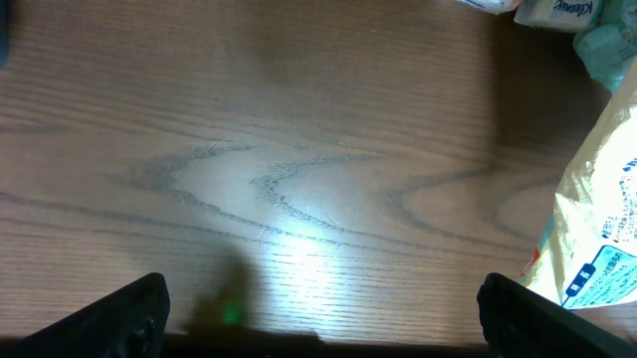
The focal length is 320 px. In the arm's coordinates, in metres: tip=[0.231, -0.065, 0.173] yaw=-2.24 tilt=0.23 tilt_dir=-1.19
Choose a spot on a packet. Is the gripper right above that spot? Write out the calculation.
Packet: at (580, 271)
Spot straight below the gripper: (294, 165)
Offset right in the picture ≈ 0.158 m
Offset up in the picture ≈ -0.039 m
Picture right, in the arm's axes = (cos(yaw), sin(yaw)) = (cos(-2.24), sin(-2.24)) = (-0.620, -0.784)
Picture up, in the arm's axes = (-sin(yaw), cos(yaw)) = (0.784, -0.620)
Move = offset right × picture right + offset up × picture up = 0.158 × (-0.620, -0.784) + (-0.039) × (0.784, -0.620) = (-0.129, -0.100) m
Target = tip + move = (0.231, -0.065) + (-0.129, -0.100) = (0.102, -0.165) m
Distance to move = √((-0.129)² + (-0.100)²) = 0.163 m
Lined up (within 0.02 m)? 0.163 ≥ 0.02, so no
